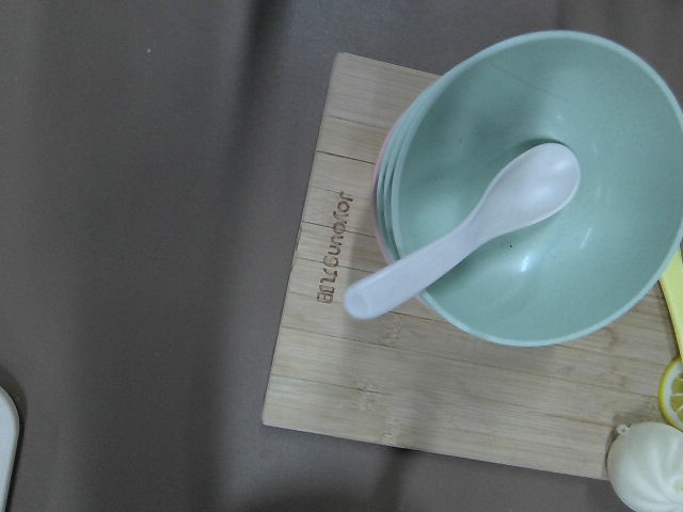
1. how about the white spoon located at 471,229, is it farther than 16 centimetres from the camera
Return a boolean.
true
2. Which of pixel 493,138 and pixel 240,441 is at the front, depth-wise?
pixel 493,138
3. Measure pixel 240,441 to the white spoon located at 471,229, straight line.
20.6 centimetres
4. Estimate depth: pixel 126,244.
30.9 centimetres
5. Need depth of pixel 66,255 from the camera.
30.7 centimetres
